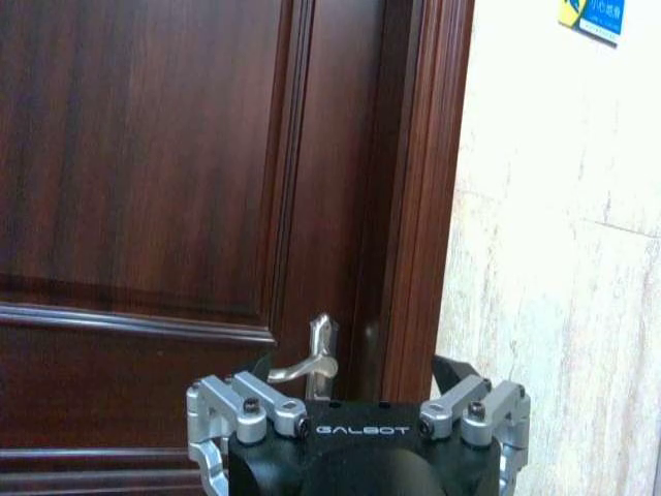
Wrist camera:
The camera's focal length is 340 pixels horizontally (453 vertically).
The point at (646, 31) has a depth from the camera of 536 mm.
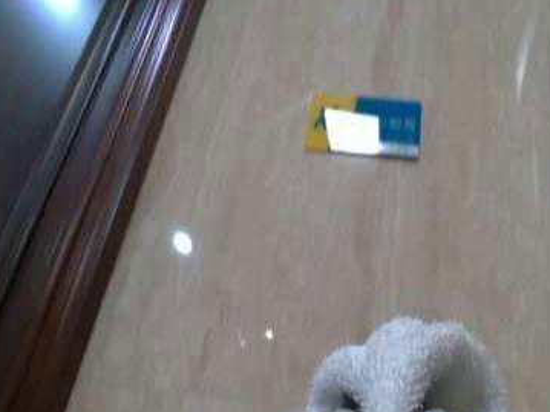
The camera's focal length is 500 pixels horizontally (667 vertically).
The point at (517, 394) has a depth from the camera of 356 mm.
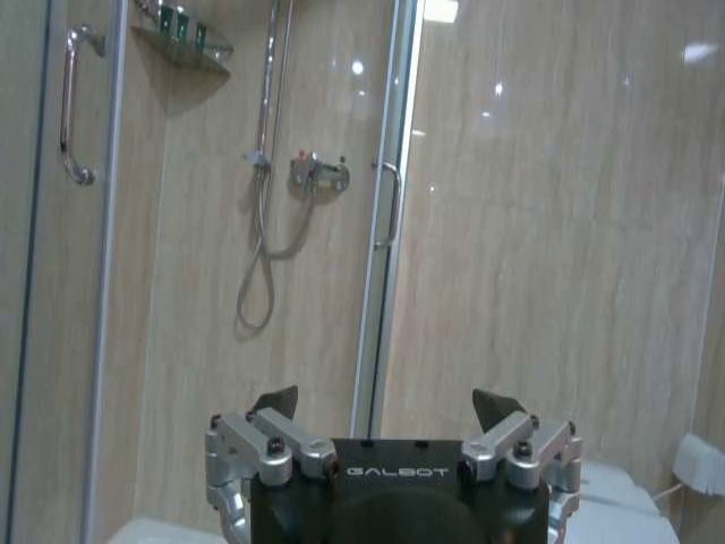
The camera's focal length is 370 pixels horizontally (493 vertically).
The point at (78, 321) has a depth from the camera of 998 mm.
